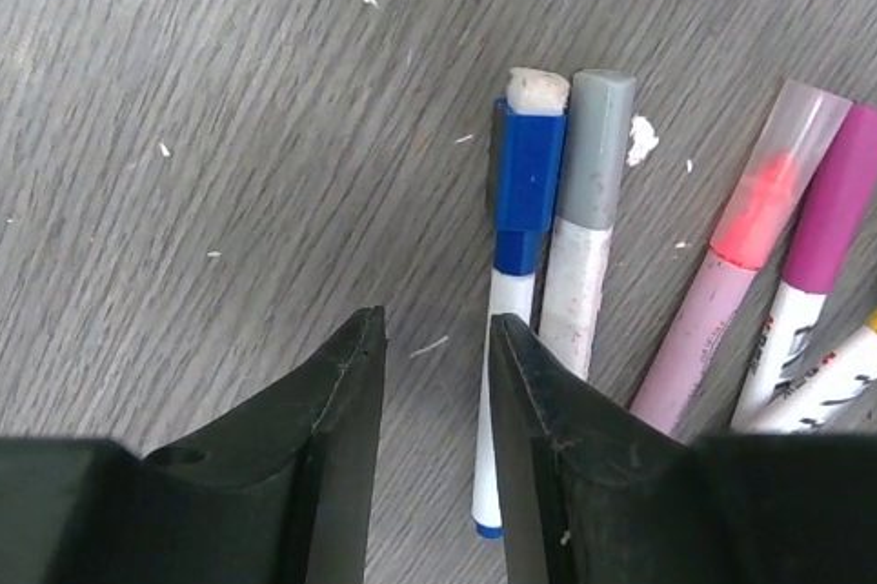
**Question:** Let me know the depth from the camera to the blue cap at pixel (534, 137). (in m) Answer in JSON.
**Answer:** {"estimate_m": 0.134}

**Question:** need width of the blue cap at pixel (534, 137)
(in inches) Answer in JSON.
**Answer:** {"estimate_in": 0.4}

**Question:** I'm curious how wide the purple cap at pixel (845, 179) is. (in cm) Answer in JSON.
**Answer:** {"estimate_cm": 1.2}

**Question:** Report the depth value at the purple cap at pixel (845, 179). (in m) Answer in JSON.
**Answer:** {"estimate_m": 0.148}

